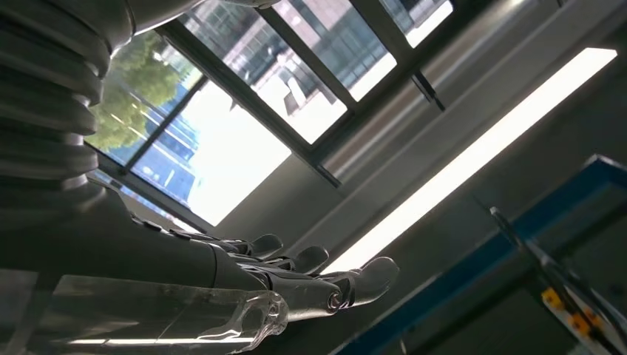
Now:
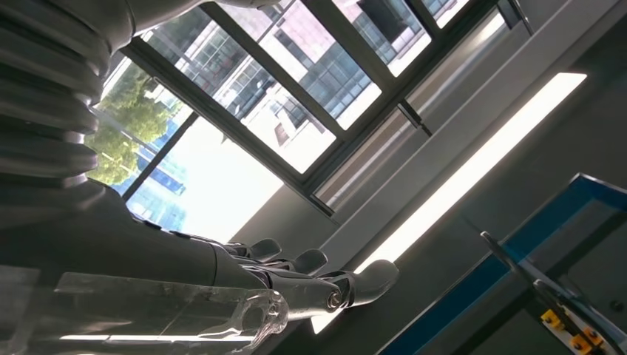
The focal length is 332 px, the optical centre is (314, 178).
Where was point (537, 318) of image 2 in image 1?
[537, 296]
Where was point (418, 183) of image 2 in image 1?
[427, 158]
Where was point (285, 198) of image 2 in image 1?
[292, 167]
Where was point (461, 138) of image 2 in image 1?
[475, 115]
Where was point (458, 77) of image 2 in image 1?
[478, 50]
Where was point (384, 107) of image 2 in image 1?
[397, 79]
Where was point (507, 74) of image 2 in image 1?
[530, 48]
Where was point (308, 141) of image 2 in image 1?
[318, 111]
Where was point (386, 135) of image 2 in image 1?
[398, 108]
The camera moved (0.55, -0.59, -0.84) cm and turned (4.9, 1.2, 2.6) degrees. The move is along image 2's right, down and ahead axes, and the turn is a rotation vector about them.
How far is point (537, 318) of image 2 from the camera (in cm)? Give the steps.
Same point in image 1: (537, 296)
Lens distortion: small
Corrected for the turn = (537, 296) rotated by (-4.9, -1.2, -2.6) degrees = (540, 317)
Parallax in x = 540 − 537 = 3 px, too small to triangulate
Depth by eye ≈ 134.1 cm
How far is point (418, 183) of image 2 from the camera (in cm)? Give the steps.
Same point in image 1: (427, 158)
Lens distortion: small
Corrected for the turn = (427, 158) rotated by (-4.9, -1.2, -2.6) degrees = (419, 182)
Parallax in x = 419 − 418 = 1 px, too small to triangulate
Depth by eye ≈ 205.4 cm
